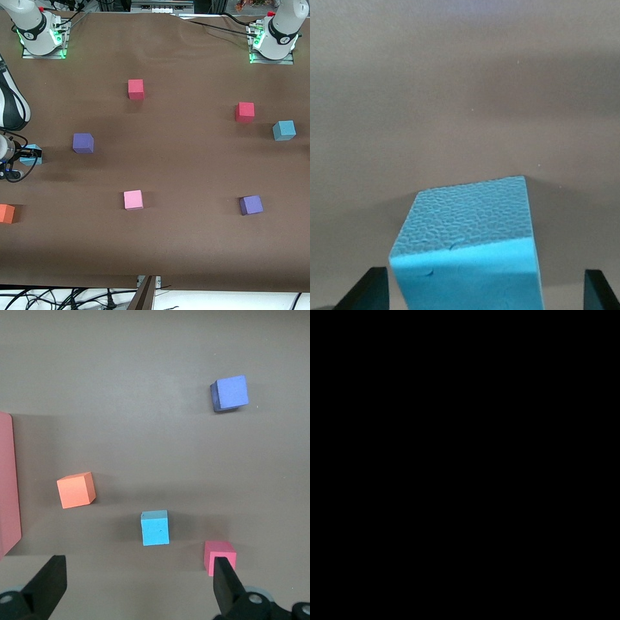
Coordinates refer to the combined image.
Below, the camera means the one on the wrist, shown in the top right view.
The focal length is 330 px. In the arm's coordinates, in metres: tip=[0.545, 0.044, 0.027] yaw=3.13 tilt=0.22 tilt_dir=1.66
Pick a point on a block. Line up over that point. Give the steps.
Block: at (470, 279)
Going straight down, the gripper lands at: (489, 276)
Error right in the picture ≈ -0.006 m
Error up in the picture ≈ 0.019 m
Picture right, in the arm's axes = (cos(yaw), sin(yaw)) = (cos(3.13), sin(3.13)) = (-1.000, 0.012)
Picture up, in the arm's axes = (-sin(yaw), cos(yaw)) = (-0.012, -1.000)
Move = error right × picture right + error up × picture up = -0.006 × (-1.000, 0.012) + 0.019 × (-0.012, -1.000) = (0.006, -0.019) m
New position = tip + move = (0.545, 0.044) + (0.006, -0.019) = (0.551, 0.025) m
Distance to move = √(0.006² + (-0.019)²) = 0.01992 m
Lined up before the move (within 0.02 m)? 0.01992 < 0.02, so yes
